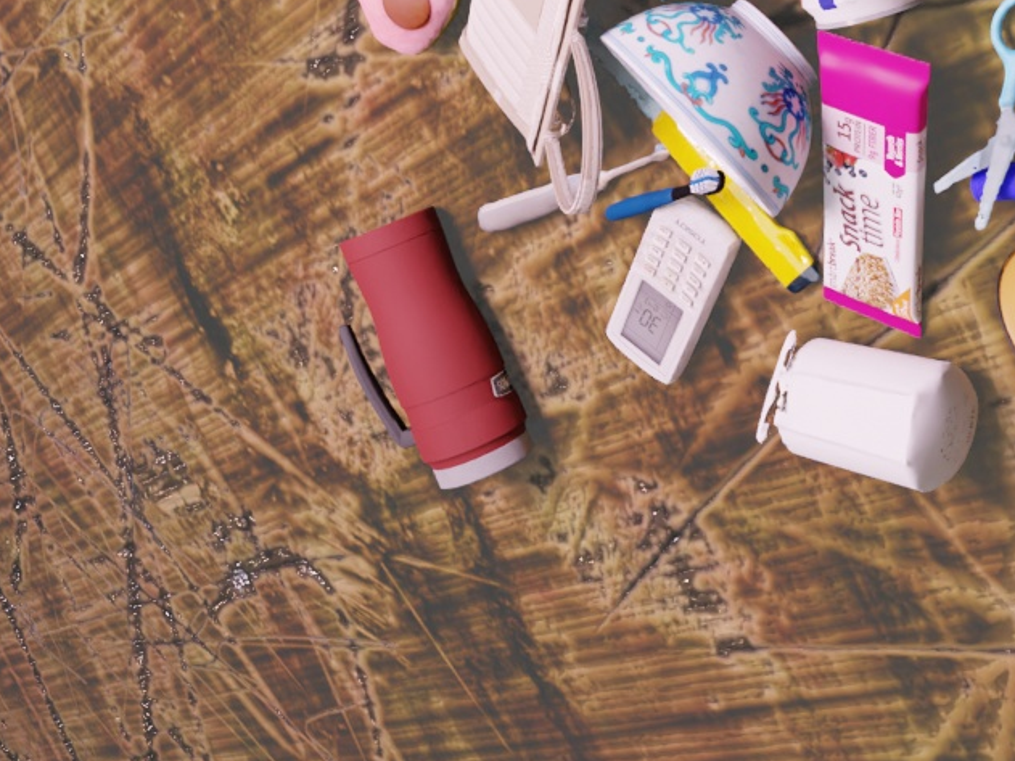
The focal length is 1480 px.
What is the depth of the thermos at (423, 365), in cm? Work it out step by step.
Edge pixels: (368, 232), (481, 479)
True size across the view ≈ 20.4 cm
Size in the image = √((481 − 368)² + (479 − 232)²) = 272 px
Depth = focal length × true size / size in the image = 1480 × 20.4 / 272 = 111.0 cm
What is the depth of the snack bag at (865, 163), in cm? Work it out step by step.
Edge pixels: (873, 45), (873, 318)
True size across the view ≈ 15.6 cm
Size in the image = 318 − 45 = 273 px
Depth = focal length × true size / size in the image = 1480 × 15.6 / 273 = 84.6 cm
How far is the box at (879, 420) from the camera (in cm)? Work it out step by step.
Edge pixels: (769, 382), (973, 438)
True size across the view ≈ 12.7 cm
Size in the image = √((973 − 769)² + (438 − 382)²) = 212 px
Depth = focal length × true size / size in the image = 1480 × 12.7 / 212 = 88.7 cm
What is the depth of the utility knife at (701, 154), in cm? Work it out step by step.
Edge pixels: (614, 26), (818, 280)
True size across the view ≈ 20.6 cm
Size in the image = √((818 − 614)² + (280 − 26)²) = 326 px
Depth = focal length × true size / size in the image = 1480 × 20.6 / 326 = 93.5 cm
